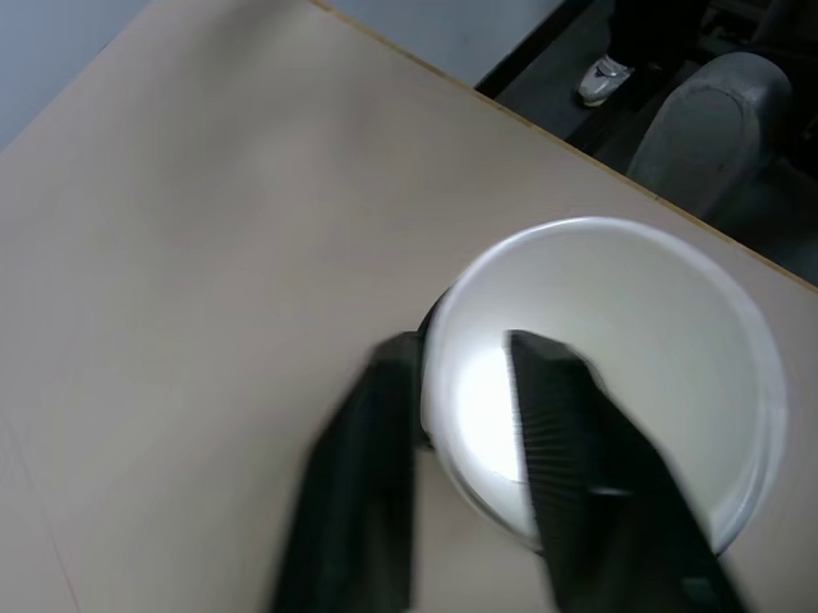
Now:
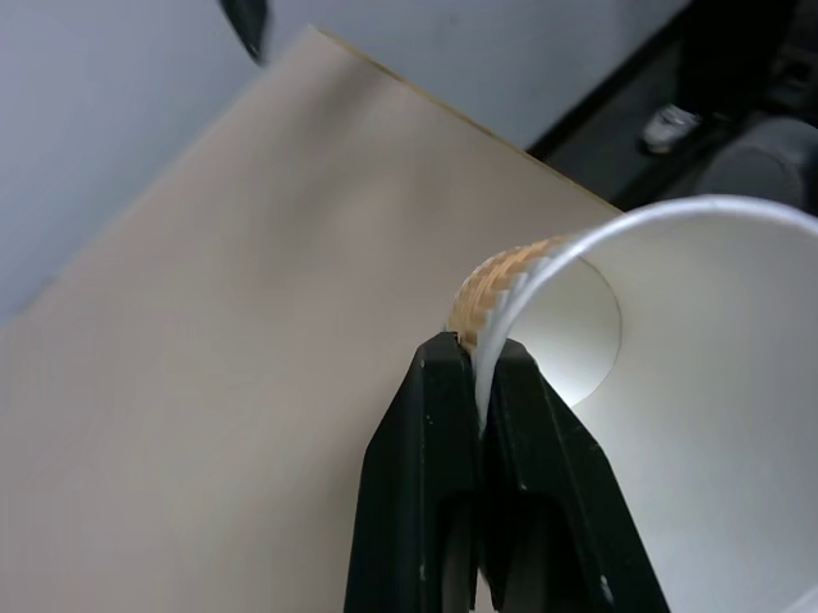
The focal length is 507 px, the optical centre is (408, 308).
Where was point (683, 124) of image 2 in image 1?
[616, 76]
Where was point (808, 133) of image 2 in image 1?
[765, 67]
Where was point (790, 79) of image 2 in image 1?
[720, 29]
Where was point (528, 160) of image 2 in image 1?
[479, 99]
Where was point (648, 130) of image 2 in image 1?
[584, 83]
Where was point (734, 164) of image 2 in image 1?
[689, 104]
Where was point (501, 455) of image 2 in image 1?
on the gripper
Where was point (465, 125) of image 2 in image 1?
[402, 59]
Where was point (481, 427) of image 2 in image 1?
on the gripper
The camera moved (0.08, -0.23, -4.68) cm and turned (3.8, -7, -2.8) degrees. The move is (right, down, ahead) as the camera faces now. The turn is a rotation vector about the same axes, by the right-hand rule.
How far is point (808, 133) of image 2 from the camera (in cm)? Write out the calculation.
In image 1: (765, 67)
Lens distortion: small
Without the rotation = (765, 67) rotated by (-3.8, 7, 2.8) degrees = (866, 105)
Parallax in x = 866 - 808 = 58 px
Pixels from centre = 866 - 408 = 458 px
Depth = (focal length * move right - pixels from centre * move ahead) / parallax = (507 * 0.08 - 458 * (-4.68)) / 58 = (40.56 - (-2143.44)) / 58 = 2184 / 58 = 37.7 cm
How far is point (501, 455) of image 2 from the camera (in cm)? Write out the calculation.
In image 1: it moves with the camera, so can't triangulate
Estimated depth ~ 6.3 cm
